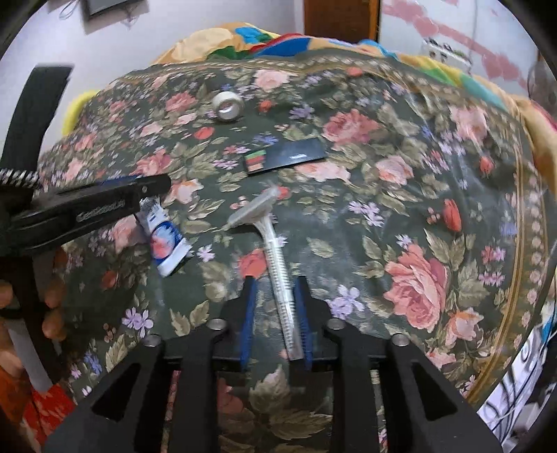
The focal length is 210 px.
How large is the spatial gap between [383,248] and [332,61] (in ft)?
0.832

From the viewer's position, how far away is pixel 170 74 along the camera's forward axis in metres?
0.326

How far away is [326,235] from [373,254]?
0.036m

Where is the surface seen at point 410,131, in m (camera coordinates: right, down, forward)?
(0.139, -0.099, 0.165)

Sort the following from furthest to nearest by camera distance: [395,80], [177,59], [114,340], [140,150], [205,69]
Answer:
[177,59] > [205,69] > [140,150] > [395,80] > [114,340]

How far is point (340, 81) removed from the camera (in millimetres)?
202

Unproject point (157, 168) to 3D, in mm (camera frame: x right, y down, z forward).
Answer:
(-125, -68, 204)

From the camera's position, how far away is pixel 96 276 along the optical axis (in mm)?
138

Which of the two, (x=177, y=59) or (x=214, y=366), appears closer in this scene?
(x=214, y=366)

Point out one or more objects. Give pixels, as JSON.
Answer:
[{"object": "clear disposable razor", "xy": [275, 254]}]

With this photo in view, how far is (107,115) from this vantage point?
354mm

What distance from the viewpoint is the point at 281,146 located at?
0.612ft

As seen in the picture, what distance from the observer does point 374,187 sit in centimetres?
16.3

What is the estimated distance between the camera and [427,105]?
16.6 centimetres

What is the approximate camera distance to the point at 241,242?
0.146 metres

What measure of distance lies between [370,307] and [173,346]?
0.107 m

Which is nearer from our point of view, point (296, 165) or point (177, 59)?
point (296, 165)

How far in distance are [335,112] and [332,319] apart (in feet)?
0.706
